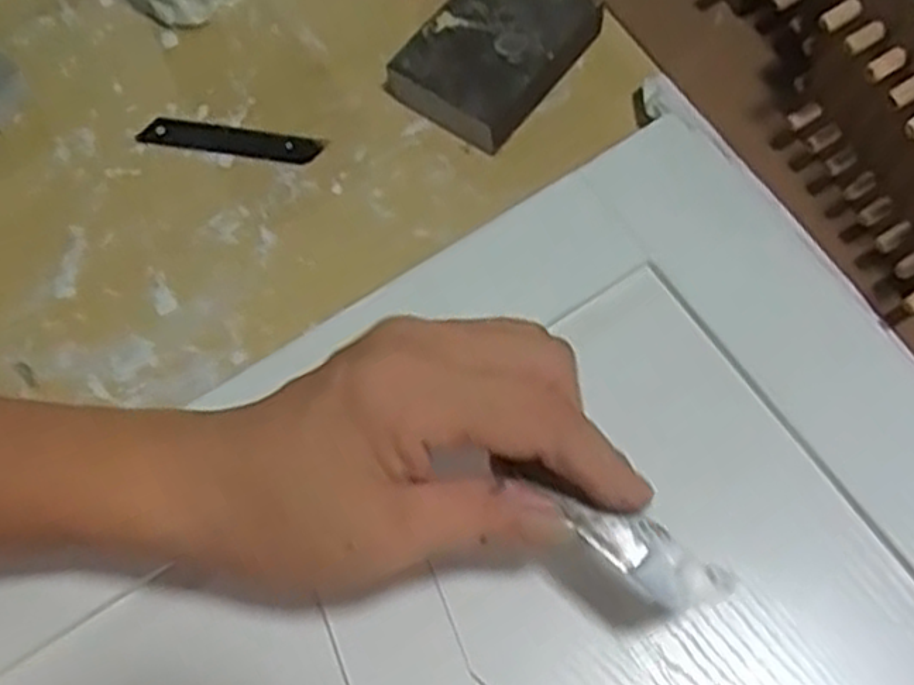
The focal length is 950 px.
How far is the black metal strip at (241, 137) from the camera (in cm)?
50.6
